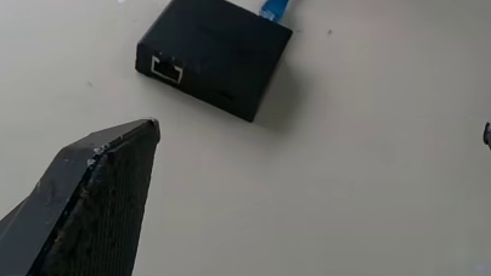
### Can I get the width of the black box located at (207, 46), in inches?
2.1 in

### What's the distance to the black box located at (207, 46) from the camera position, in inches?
8.0 in

